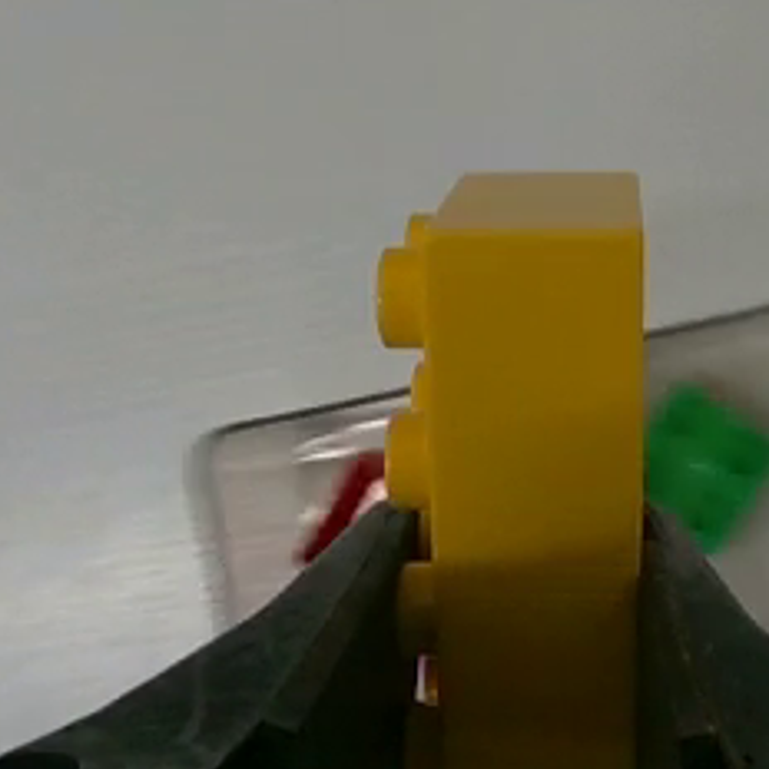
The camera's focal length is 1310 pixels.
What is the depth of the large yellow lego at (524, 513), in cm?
12.0
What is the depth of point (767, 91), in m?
0.336
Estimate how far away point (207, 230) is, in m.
0.356
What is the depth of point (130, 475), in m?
0.355
